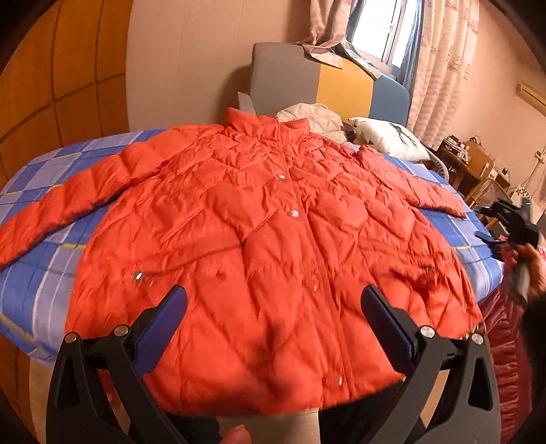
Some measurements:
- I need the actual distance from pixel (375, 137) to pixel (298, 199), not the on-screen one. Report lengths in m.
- The distance is about 0.851 metres.
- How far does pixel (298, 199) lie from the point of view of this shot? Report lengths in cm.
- Roughly 30.6 centimetres from the viewpoint.
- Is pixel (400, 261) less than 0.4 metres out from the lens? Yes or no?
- yes
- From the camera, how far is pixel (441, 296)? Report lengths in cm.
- The camera is 19.6 centimetres from pixel (441, 296).
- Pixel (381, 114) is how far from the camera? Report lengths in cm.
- It's about 113.6 centimetres away.
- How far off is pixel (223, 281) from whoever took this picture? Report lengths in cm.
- Depth: 19.2 centimetres.
